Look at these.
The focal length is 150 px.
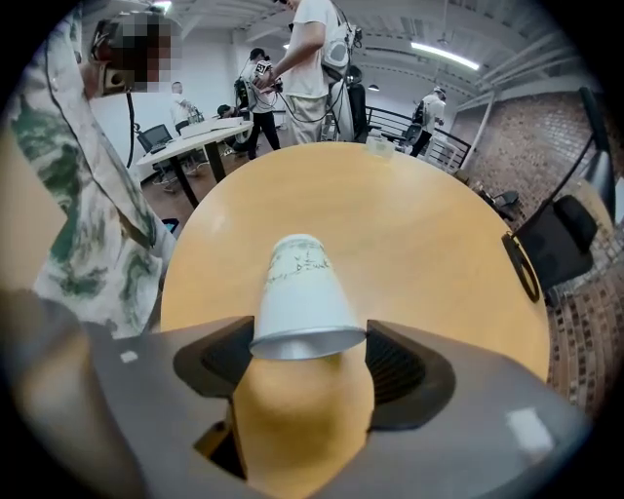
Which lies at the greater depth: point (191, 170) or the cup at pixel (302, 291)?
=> point (191, 170)
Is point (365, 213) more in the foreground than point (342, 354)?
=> No.
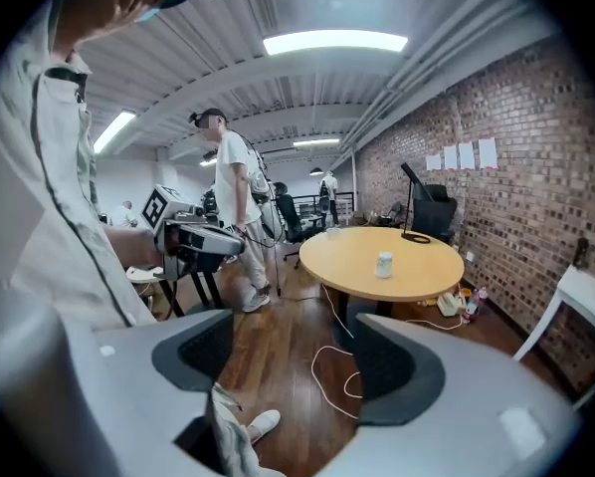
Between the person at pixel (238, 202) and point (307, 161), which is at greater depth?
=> point (307, 161)
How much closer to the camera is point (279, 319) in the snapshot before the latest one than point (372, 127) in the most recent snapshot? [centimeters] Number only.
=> 289.2
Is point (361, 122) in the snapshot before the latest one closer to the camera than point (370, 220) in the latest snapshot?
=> Yes.
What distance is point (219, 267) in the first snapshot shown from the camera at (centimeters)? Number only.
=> 15.6
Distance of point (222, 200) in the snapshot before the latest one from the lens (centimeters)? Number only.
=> 24.0
